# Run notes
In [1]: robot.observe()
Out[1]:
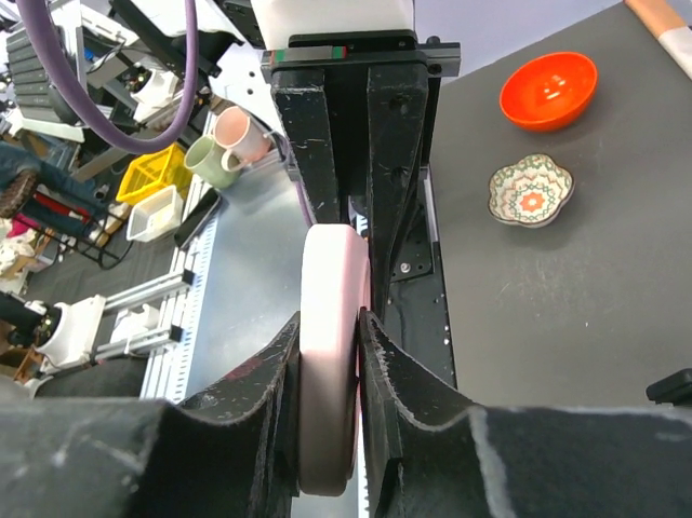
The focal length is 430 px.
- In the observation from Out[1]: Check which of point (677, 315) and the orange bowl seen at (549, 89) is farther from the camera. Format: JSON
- {"estimate": "orange bowl seen at (549, 89)"}
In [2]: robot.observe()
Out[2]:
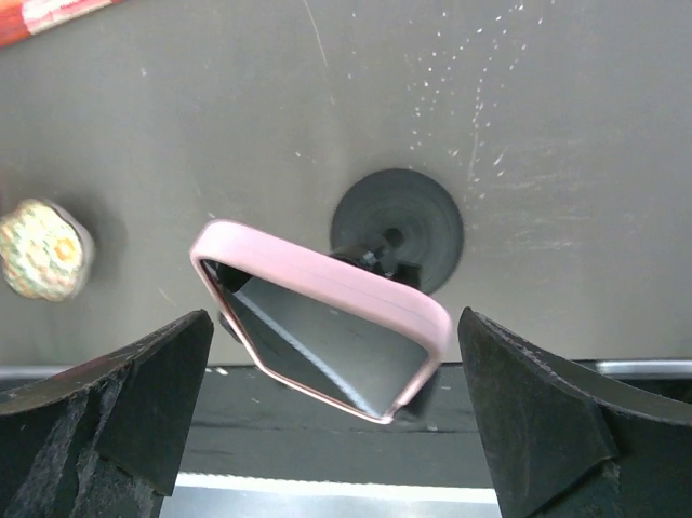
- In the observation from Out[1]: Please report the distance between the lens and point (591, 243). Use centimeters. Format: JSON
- {"estimate_cm": 47.3}
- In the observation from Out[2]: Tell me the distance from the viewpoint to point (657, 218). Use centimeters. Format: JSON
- {"estimate_cm": 32.0}
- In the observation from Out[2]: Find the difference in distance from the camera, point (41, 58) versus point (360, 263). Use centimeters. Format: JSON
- {"estimate_cm": 21.1}
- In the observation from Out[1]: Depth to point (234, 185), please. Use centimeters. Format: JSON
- {"estimate_cm": 93.0}
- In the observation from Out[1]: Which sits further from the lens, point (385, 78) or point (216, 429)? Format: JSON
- {"estimate": "point (385, 78)"}
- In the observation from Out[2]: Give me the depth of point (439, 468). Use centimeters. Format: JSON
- {"estimate_cm": 37.8}
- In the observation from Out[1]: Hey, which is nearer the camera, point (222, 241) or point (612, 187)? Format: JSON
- {"estimate": "point (612, 187)"}
